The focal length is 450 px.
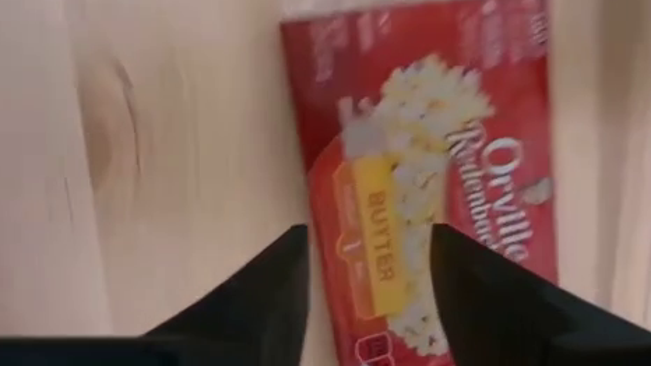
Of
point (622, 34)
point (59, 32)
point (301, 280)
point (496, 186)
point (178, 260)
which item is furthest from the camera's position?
point (622, 34)

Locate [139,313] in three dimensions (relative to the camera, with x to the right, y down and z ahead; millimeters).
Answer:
(-61, 42, 149)

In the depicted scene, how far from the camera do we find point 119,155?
138mm

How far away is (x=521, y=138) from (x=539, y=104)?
0.62 inches

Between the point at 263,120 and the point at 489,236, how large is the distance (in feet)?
0.326

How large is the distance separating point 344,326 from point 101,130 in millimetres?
105

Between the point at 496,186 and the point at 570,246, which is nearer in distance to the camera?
the point at 496,186

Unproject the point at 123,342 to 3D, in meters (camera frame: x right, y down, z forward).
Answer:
(-0.016, 0.012, 0.035)

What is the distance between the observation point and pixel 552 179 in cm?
18.5

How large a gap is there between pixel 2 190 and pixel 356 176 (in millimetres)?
107

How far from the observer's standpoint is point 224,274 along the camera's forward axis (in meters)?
0.156

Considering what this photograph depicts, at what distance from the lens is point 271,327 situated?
0.213 ft

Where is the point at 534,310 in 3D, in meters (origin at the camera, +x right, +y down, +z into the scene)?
(0.030, 0.018, 0.064)

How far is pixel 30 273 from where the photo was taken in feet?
0.445

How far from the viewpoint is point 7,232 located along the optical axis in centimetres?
13.2

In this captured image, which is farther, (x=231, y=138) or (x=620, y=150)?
(x=620, y=150)

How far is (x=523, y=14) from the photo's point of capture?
0.166 meters

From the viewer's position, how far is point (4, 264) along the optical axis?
13.3 centimetres

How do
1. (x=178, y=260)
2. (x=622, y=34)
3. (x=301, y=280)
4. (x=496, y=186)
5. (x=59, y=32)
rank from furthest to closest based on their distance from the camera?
(x=622, y=34) → (x=496, y=186) → (x=178, y=260) → (x=59, y=32) → (x=301, y=280)

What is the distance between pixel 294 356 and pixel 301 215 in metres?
0.081

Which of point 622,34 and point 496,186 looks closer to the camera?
point 496,186

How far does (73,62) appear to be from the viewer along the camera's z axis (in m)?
0.129

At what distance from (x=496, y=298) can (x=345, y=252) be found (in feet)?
0.294
